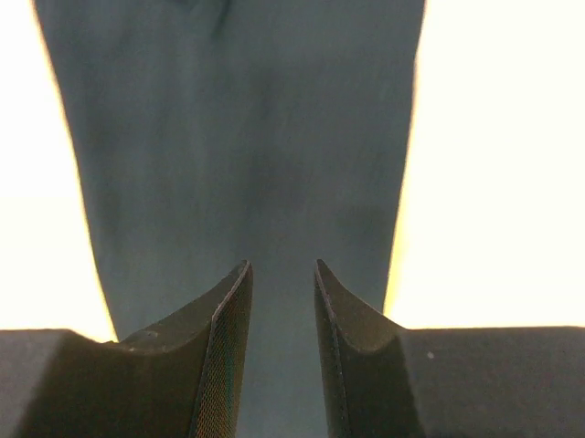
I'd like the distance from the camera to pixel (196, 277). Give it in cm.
26.5
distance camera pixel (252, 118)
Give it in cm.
20.9
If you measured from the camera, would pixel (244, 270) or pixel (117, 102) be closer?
pixel (244, 270)
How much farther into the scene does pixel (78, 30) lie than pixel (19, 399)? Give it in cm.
18.3
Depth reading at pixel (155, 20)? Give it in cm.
20.1
